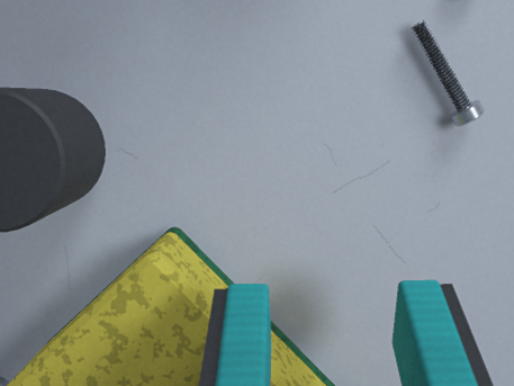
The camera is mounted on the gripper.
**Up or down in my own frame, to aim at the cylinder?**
up

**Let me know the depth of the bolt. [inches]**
6.3 inches

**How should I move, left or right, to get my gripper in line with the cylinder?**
left

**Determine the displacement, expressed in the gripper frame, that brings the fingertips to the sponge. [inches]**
left 1.8 inches; down 0.8 inches; forward 0.1 inches

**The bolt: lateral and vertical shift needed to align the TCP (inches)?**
right 1.4 inches; up 1.6 inches

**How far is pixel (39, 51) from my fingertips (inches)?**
4.5 inches

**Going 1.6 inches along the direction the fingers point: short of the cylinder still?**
no

